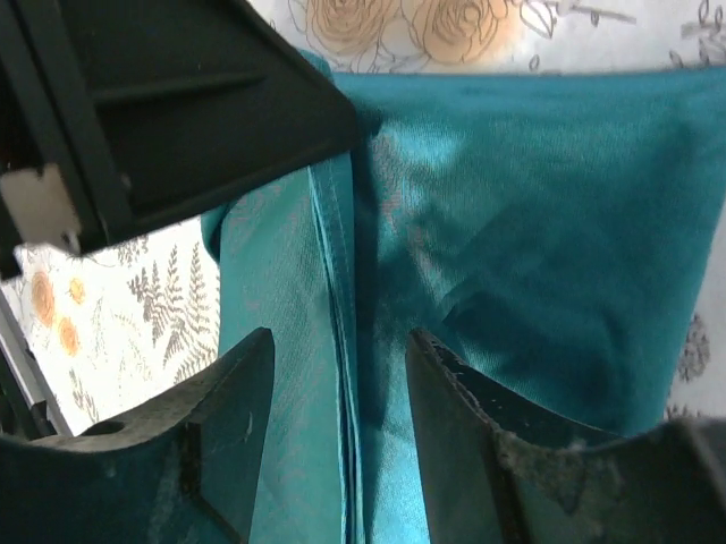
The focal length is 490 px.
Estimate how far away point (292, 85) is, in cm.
12.1
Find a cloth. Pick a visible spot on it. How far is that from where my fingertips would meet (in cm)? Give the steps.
Where the fingertips would meet: at (338, 338), depth ≈ 14.9 cm
Cloth: at (505, 229), depth ≈ 12.7 cm
Forward = object depth − fingertip depth = 12.7 − 14.9 = -2.2 cm
Right of the fingertips ≈ 4.3 cm
Down from the fingertips ≈ -3.1 cm
Straight-line distance = √(forward² + right² + down²) = √((-2.2)² + 4.3² + (-3.1)²) = 5.7 cm
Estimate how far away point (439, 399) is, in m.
0.098
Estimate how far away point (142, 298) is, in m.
0.262
